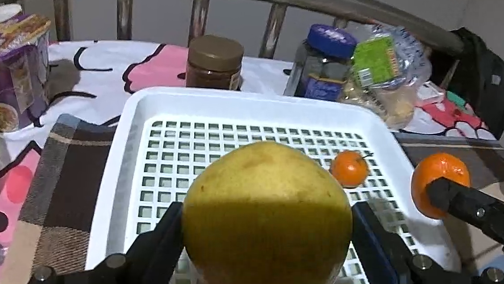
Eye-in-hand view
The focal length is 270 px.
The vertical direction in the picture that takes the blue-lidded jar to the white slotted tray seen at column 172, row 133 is down.
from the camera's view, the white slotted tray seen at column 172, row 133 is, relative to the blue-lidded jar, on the left.
